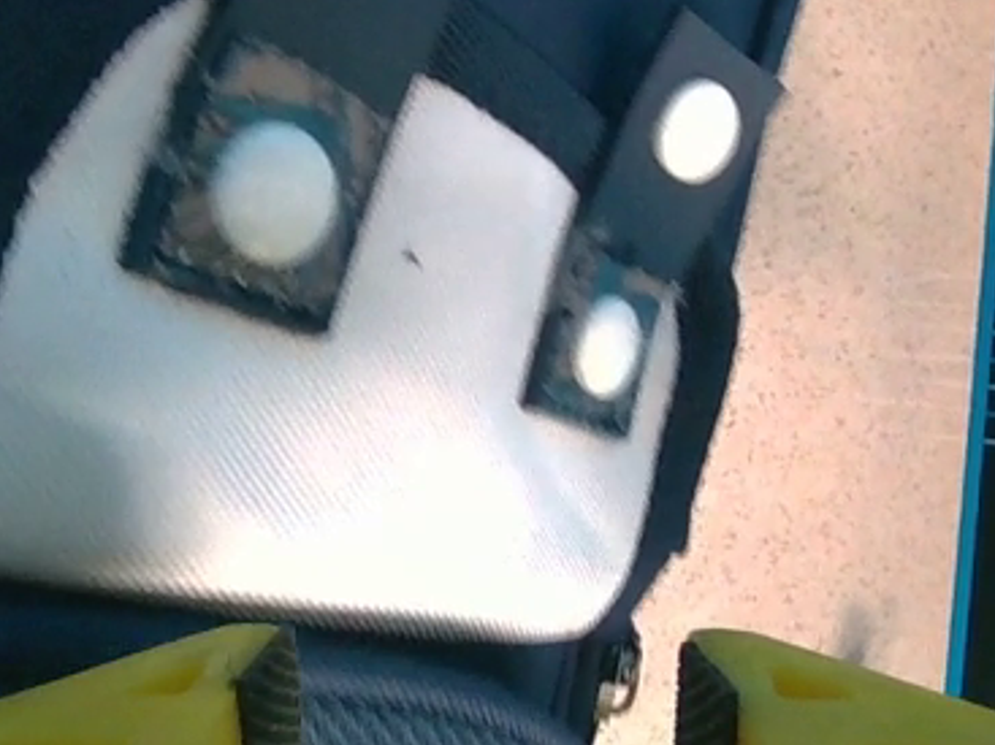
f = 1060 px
Operator: How far is it, along the gripper's heading, from the fingertips to the bag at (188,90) (millimeters)? Roughly is fine. Don't use digits.
Robot: Thirty-six millimetres
Operator: What's the vertical misalignment between the gripper heading and the bag, seen in the wrist cam (millimeters)? Roughly is fine. Don't use digits.
Robot: Forty-three millimetres up
Operator: Could you tell me how far to the left or right the bag is from the fingers (millimeters)? Roughly is fine. Don't use digits.
Robot: Thirty millimetres to the left
